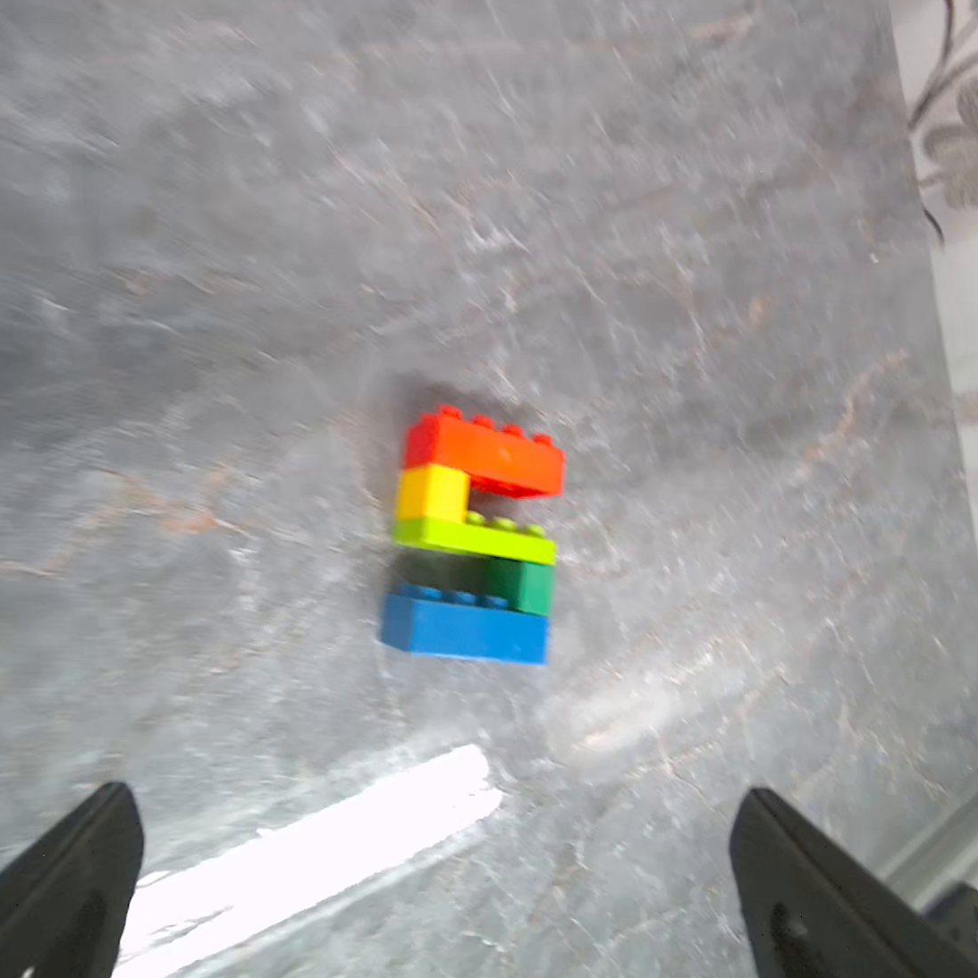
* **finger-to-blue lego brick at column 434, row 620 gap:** 137 millimeters
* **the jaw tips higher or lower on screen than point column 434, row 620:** lower
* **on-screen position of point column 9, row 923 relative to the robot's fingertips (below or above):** below
